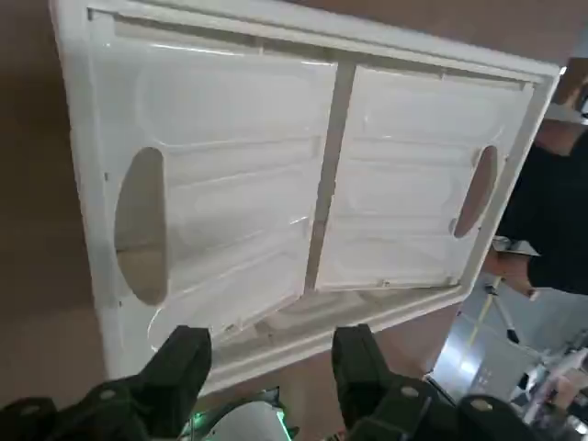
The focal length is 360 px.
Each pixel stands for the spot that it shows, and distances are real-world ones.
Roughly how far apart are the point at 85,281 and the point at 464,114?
0.477m

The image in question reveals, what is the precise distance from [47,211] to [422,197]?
1.362ft

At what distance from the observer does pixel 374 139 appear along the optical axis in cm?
36.7

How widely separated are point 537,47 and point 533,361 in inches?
111.81

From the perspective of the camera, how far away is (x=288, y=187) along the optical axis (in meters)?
0.348

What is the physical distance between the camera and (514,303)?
9.673 feet

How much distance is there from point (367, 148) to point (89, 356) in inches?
17.54

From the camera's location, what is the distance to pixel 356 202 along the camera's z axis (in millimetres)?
395

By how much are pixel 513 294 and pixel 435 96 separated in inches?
123.60

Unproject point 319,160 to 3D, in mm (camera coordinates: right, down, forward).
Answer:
(23, -65, 360)

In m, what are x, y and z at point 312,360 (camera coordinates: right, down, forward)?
(0.033, 0.286, 0.743)

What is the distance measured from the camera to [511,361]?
111.57 inches

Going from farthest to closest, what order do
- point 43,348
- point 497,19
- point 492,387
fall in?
1. point 492,387
2. point 497,19
3. point 43,348

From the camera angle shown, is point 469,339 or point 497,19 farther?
point 469,339

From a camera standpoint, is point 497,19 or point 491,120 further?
point 497,19

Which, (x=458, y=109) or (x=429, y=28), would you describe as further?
(x=429, y=28)

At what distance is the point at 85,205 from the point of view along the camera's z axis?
0.608 feet

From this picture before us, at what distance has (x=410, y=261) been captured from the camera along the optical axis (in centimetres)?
44.8

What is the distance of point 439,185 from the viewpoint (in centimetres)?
41.7

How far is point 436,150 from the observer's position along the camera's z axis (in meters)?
0.395

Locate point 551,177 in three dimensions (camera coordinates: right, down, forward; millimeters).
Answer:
(747, -137, 1032)

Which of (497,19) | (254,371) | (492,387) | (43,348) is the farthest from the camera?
(492,387)

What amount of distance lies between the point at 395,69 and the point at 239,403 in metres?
0.629
